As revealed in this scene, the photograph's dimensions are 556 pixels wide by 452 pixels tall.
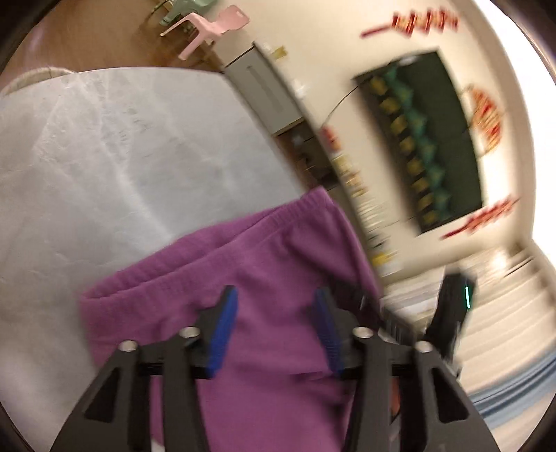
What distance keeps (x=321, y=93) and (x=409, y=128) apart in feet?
2.111

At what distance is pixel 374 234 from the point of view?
1.622m

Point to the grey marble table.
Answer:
[122,155]

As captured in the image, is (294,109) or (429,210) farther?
(429,210)

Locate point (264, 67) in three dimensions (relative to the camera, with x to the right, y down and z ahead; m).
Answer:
(-0.058, -0.950, 0.936)

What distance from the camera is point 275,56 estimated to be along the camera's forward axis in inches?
39.40

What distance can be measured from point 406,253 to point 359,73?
60.34 inches

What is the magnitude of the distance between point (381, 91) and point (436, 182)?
2.505 feet

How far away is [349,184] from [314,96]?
0.675 m

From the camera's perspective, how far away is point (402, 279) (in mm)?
1824

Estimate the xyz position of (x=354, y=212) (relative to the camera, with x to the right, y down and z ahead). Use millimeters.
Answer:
(564, -161, 1439)

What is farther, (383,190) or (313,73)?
(383,190)

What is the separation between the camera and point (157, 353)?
0.059 meters

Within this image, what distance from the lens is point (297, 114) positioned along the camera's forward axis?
1.063 meters

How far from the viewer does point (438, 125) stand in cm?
99.2

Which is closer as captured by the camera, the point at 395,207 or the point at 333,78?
the point at 333,78

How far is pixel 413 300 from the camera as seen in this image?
153.5 cm

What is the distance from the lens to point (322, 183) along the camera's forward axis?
55.71 inches
